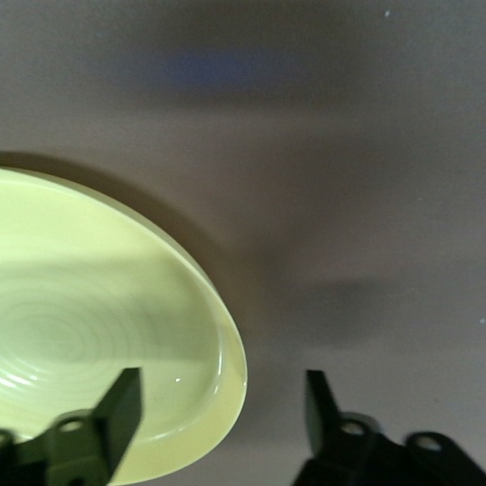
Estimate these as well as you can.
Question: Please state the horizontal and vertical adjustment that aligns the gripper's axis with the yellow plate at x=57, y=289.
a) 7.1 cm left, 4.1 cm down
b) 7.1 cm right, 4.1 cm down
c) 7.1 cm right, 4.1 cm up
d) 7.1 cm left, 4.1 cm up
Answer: d)

